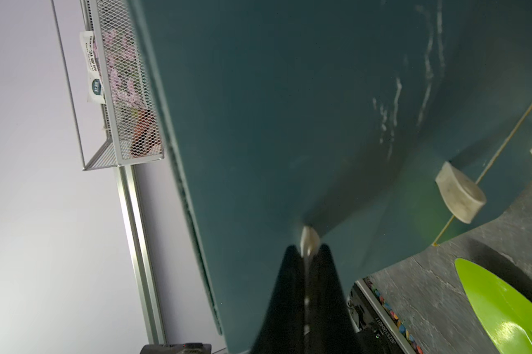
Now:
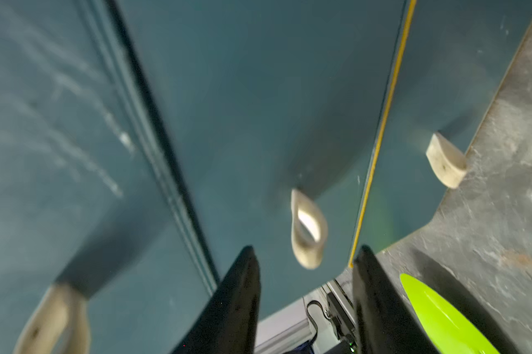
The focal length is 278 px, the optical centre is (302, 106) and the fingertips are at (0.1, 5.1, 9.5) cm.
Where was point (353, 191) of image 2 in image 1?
[476, 171]
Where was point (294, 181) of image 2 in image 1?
[449, 156]
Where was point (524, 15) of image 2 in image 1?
out of view
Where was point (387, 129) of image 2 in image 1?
[521, 124]
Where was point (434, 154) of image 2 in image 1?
out of view
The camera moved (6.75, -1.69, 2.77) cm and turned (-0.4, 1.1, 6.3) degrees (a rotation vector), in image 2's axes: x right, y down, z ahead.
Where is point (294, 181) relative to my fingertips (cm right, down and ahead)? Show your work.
In image 1: (449, 156)
Lens distortion: small
Corrected for the turn = (449, 156) rotated by (0.4, -1.1, -6.3) degrees = (447, 138)
Disparity in x = 447 - 294 = 153 px
Pixels from centre = 447 - 302 = 145 px
Depth = (focal length * move right - pixels from centre * move ahead) / disparity = (278 * 6.75 - 145 * 2.77) / 153 = (1876.5 - 401.65) / 153 = 1474.85 / 153 = 9.6 cm
Right of the camera: about -0.3 cm
Down from the camera: about 2.4 cm
From the fingertips = (right, down, depth) - fingertips = (-0.3, 2.4, 9.6) - (0.1, 5.1, 9.5) = (-0.4, -2.7, 0.1) cm
Between the fingers? no
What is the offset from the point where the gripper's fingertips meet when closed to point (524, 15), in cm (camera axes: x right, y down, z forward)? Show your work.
In image 1: out of view, so can't triangulate
Depth by eye: about 11.4 cm
Right of the camera: about 9.1 cm
Down from the camera: about -3.5 cm
From the fingertips = (right, down, depth) - fingertips = (9.1, -3.5, 11.4) - (0.1, 5.1, 9.5) = (9.0, -8.6, 1.9) cm
Between the fingers? no
